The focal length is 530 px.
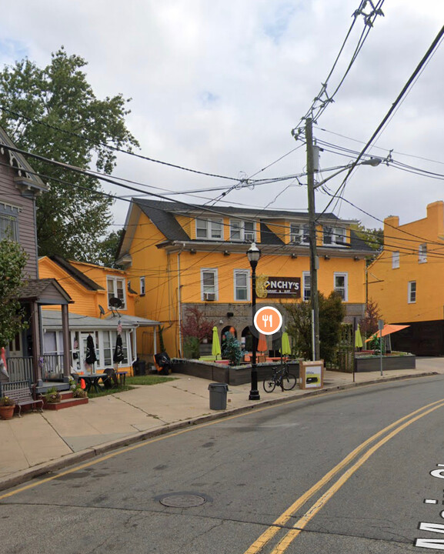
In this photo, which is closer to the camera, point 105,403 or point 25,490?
point 25,490

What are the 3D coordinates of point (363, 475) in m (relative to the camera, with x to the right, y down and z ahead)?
(2.09, 2.92, 7.86)

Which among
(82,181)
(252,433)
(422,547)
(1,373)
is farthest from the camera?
(82,181)

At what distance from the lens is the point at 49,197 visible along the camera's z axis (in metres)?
30.8

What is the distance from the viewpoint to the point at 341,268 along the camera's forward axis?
3669 cm

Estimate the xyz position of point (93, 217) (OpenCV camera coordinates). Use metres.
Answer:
(-8.21, -3.81, 34.09)

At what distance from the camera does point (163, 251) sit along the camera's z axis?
108ft

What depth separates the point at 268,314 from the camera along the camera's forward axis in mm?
28984

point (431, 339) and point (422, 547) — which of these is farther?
point (431, 339)

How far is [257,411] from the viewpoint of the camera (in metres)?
16.1

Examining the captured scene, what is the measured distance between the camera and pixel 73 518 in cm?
642

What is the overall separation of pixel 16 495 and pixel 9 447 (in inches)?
129

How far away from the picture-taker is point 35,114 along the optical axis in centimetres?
3038

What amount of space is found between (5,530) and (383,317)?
44.0 meters

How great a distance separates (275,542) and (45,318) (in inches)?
811

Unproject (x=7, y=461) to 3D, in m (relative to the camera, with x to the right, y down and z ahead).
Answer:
(-3.91, 3.36, 9.72)

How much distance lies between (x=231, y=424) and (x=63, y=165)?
24.7 ft

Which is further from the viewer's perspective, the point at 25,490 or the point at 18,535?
the point at 25,490

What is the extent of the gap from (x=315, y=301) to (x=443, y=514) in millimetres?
16134

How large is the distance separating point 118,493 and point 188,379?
16144mm

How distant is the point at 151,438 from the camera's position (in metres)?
12.2

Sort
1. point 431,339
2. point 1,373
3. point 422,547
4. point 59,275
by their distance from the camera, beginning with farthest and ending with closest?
point 431,339
point 59,275
point 1,373
point 422,547

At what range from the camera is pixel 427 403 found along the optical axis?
1575 centimetres
